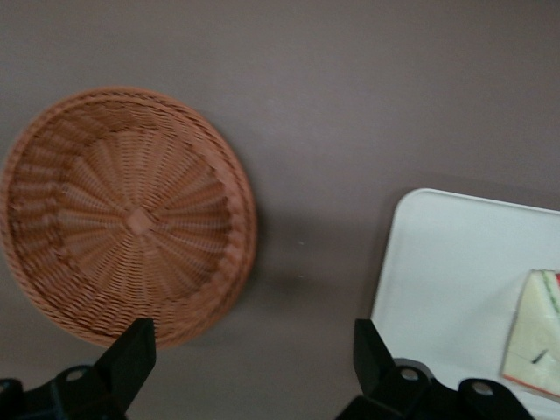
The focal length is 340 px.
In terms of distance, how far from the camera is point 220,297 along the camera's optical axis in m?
0.381

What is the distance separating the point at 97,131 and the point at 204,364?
32.2cm

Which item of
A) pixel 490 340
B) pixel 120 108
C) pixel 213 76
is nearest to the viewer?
pixel 120 108

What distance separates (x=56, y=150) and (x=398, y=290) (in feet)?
1.442

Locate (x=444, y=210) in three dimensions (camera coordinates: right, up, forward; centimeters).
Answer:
(19.4, 0.5, 40.3)

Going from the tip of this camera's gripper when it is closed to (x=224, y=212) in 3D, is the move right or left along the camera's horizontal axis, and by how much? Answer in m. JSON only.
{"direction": "left", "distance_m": 0.057}

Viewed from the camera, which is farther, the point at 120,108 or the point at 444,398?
the point at 120,108

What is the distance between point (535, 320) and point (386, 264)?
0.178 metres

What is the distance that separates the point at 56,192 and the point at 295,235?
0.296 m

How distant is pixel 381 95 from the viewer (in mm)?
390

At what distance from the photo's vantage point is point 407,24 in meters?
0.378

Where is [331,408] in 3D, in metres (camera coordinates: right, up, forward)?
(0.065, -0.259, 0.451)

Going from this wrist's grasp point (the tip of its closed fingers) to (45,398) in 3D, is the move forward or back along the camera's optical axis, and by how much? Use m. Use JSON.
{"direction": "back", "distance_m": 0.065}

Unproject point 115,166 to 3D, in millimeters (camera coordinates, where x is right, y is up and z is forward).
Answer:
(-201, 57, 405)

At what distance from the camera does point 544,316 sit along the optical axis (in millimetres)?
379

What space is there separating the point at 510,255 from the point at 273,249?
0.941 ft

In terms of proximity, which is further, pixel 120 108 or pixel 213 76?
pixel 213 76

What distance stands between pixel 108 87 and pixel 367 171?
298 millimetres

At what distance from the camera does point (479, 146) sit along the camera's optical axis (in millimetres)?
392

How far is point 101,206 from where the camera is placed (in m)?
0.413

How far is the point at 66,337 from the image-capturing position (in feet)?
1.499

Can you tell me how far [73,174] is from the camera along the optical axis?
0.411m

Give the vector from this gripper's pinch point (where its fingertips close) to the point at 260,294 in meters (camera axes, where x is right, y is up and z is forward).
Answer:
(-0.016, -0.049, 0.268)

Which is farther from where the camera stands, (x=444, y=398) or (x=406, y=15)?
(x=406, y=15)

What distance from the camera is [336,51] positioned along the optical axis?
0.386m

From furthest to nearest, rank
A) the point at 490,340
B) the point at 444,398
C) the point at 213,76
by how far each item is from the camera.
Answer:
the point at 490,340, the point at 213,76, the point at 444,398

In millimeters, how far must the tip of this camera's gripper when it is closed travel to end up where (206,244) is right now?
261
